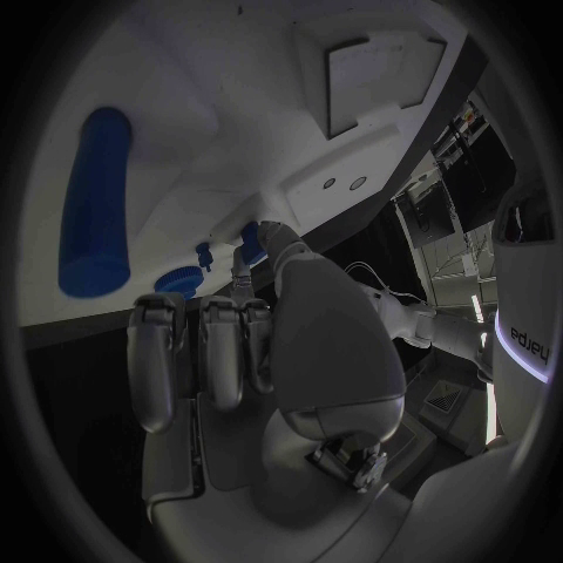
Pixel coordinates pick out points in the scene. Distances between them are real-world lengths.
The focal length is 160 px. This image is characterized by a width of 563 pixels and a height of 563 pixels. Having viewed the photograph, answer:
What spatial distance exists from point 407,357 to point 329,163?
1.536m

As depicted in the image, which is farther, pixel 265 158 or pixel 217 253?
pixel 217 253

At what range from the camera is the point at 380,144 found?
10.1cm

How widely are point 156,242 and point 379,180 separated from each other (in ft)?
0.871

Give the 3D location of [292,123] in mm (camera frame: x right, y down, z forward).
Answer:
(8, -70, 71)

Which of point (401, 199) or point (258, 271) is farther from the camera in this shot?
point (401, 199)

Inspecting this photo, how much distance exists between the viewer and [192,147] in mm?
47

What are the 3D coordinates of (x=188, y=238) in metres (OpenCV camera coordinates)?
(-0.075, -0.029, 0.117)

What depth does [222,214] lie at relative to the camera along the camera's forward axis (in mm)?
115

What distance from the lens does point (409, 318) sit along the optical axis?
14.69 inches

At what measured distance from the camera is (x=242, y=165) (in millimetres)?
83

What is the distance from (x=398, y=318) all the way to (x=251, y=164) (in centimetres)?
47.4

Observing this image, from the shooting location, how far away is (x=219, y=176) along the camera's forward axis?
82 mm

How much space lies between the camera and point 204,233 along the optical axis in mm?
126

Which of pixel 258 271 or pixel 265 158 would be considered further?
pixel 258 271

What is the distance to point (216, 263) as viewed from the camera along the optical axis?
0.645ft

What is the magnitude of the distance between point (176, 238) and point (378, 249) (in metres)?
1.385
